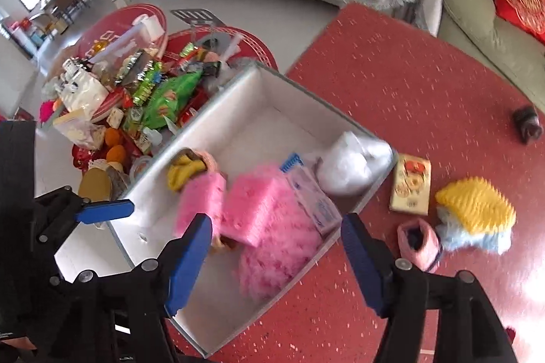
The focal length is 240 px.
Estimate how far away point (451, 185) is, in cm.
25.8
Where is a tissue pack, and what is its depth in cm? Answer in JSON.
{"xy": [314, 199], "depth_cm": 24.8}
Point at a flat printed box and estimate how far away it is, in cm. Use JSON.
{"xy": [410, 185], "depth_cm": 26.9}
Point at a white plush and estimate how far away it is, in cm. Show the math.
Position in the image: (347, 168)
Endpoints: (332, 144), (372, 184)
Size in the image = √((372 − 332)² + (184 − 144)²) = 57 px
Real size ≈ 5.5 cm
Depth = focal length × real size / size in the image = 240 × 5.5 / 57 = 23.2 cm
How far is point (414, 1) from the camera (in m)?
0.690
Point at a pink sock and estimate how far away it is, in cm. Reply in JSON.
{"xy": [418, 243], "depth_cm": 21.7}
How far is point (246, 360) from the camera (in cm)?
23.3
